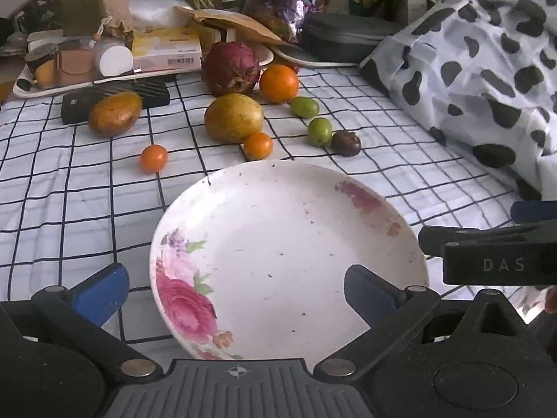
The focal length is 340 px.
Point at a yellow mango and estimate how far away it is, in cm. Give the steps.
Position in the image: (234, 116)
Edge pixels: (204, 118), (264, 118)
Apparent size = 264 - 204 = 60 px
Actual size ≈ 6.4 cm
Depth = focal length · actual size / apparent size = 340 · 6.4 / 60 = 36.3 cm
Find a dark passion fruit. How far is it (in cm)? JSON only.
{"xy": [346, 143], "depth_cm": 36.4}
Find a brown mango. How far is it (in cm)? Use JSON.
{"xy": [115, 112], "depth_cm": 35.6}
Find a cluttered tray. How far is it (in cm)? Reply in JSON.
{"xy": [94, 68], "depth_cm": 44.6}
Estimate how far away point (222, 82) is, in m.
0.419
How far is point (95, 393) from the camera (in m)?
0.050
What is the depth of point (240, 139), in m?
0.356
